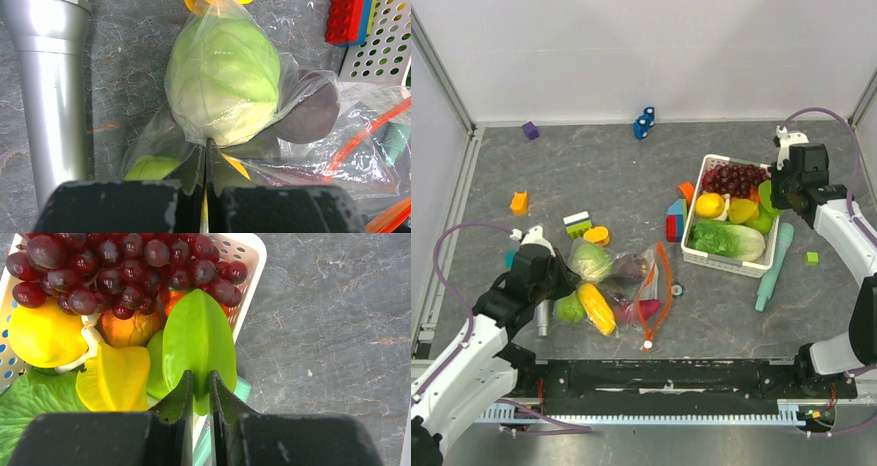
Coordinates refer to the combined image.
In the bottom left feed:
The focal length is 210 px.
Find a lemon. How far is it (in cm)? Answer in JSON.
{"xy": [43, 339], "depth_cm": 17.1}
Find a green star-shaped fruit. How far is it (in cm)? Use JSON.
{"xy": [198, 335], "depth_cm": 14.8}
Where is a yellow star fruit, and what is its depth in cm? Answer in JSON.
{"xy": [116, 378], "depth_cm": 15.1}
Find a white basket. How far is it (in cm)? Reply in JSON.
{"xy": [252, 252], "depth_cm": 19.1}
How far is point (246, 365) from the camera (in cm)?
27.9
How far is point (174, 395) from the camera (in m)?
0.096
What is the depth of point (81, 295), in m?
0.154
